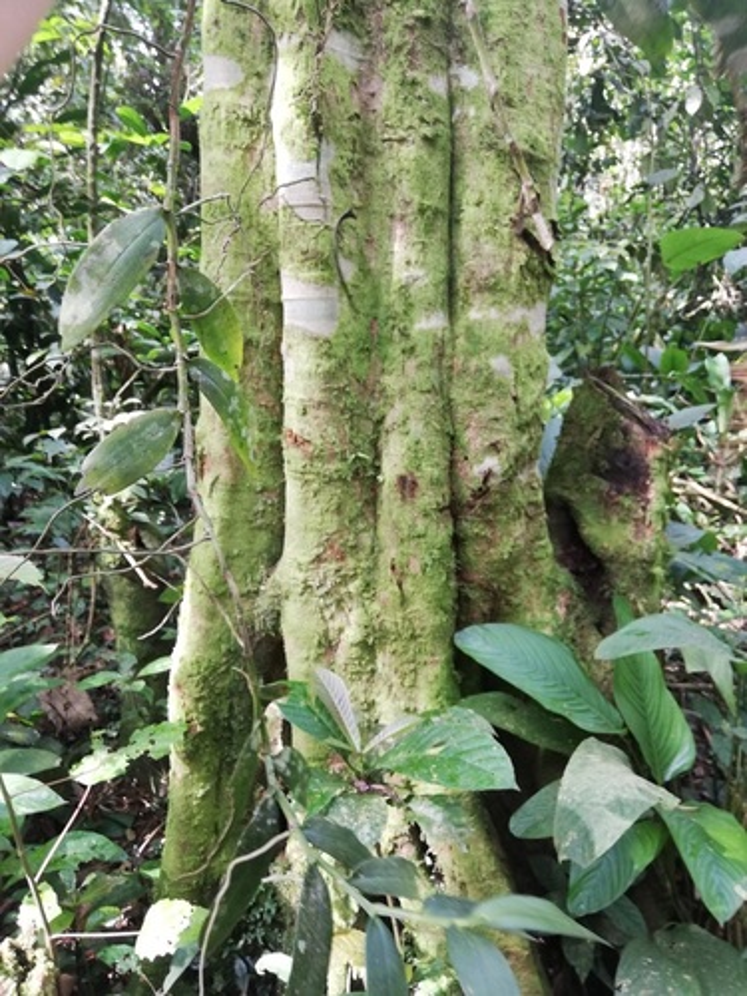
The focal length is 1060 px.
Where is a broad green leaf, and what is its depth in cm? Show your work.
Pixel: (652, 712)
Opposite edges: (616, 600), (676, 775)
Apparent span = sqrt((676 - 616)^2 + (775 - 600)^2) = 185 px
Actual span: about 17.9 cm
Distance from the camera = focal length * actual span / apparent span = 1060 * 17.9 / 185 = 102.6 cm
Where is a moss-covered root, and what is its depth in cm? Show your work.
Pixel: (610, 497)
Opposite edges: (602, 375), (610, 622)
Apparent span = sqrt((610 - 602)^2 + (622 - 375)^2) = 247 px
Actual span: about 27.2 cm
Distance from the camera = focal length * actual span / apparent span = 1060 * 27.2 / 247 = 116.7 cm
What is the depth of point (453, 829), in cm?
92.9
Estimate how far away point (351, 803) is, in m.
0.899
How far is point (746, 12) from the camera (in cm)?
63.2
